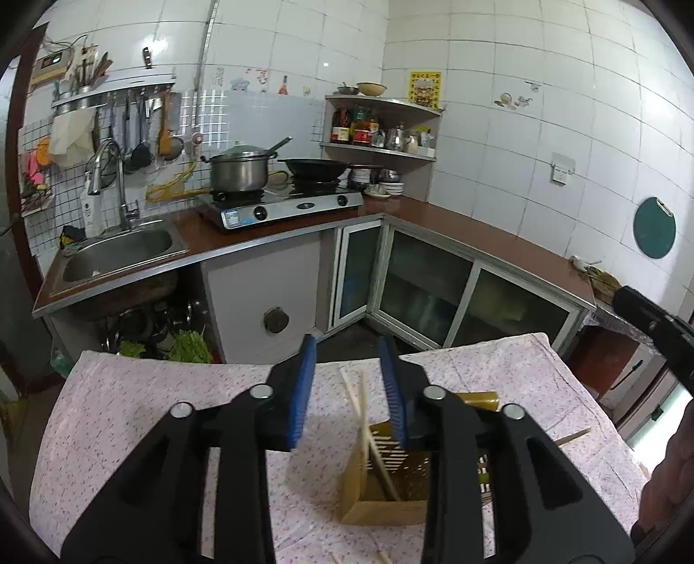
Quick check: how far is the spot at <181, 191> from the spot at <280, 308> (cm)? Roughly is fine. About 75 cm
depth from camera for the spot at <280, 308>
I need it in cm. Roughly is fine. About 119 cm
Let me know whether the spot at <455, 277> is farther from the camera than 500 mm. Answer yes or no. Yes
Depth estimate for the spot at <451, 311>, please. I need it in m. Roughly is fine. About 1.25 m
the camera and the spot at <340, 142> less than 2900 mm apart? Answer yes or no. Yes
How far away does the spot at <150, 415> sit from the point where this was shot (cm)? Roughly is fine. About 27 cm
